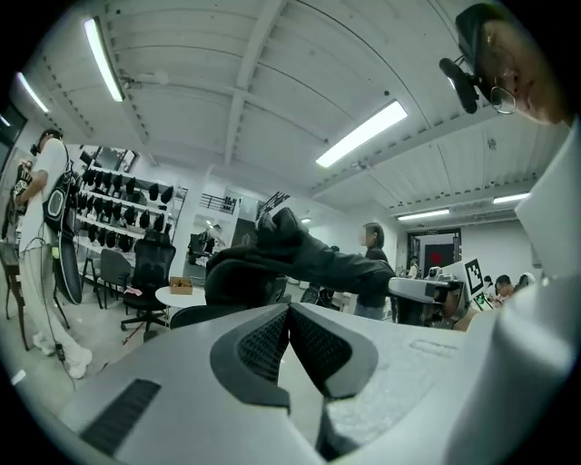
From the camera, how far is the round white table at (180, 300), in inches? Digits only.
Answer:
33.8
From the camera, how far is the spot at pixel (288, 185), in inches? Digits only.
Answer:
124.1
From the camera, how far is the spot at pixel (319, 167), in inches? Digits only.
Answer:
98.9
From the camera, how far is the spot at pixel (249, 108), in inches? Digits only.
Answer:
56.1
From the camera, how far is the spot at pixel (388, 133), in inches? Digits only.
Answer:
54.4
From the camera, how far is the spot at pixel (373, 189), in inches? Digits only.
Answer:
109.6
